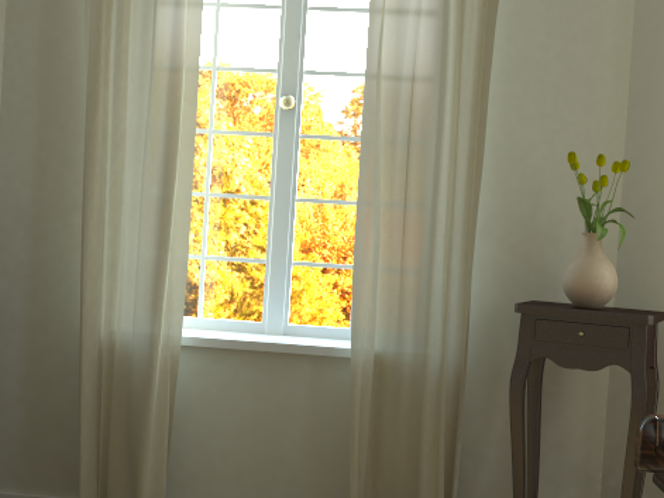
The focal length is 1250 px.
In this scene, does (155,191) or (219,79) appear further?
(219,79)

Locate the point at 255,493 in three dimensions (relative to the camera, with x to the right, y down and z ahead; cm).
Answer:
(-33, 106, 543)

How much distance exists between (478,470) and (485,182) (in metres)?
1.22

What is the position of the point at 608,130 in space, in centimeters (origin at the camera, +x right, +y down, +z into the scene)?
(115, -49, 534)

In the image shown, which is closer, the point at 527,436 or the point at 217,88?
the point at 527,436

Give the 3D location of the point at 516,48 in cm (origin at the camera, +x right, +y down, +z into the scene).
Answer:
(77, -84, 534)

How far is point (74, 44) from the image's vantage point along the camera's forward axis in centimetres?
541

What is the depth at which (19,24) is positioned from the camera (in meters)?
5.42

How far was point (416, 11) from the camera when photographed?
520 centimetres

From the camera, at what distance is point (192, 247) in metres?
5.73

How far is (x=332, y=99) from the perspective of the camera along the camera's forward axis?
5.69 metres

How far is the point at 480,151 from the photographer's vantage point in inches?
204

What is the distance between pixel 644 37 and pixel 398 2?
1.02 m

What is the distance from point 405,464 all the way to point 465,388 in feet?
1.39

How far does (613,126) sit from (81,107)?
2273mm

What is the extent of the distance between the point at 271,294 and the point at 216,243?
0.35m

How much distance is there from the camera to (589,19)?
5.33 m

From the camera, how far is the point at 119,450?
5.27 metres

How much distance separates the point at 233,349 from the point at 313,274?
1.83 ft

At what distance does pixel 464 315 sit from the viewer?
17.3ft
